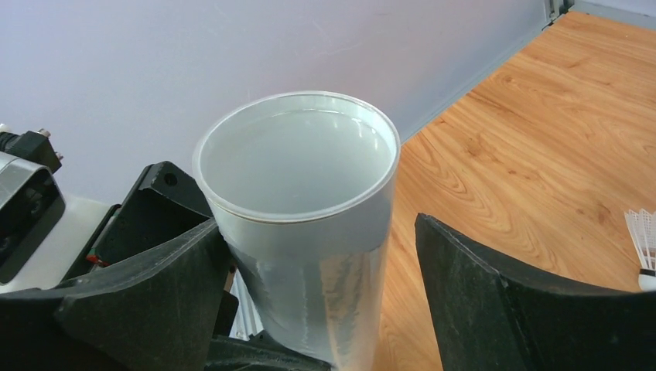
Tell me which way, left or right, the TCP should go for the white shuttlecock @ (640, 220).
right

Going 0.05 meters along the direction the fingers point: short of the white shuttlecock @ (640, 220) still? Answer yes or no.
yes

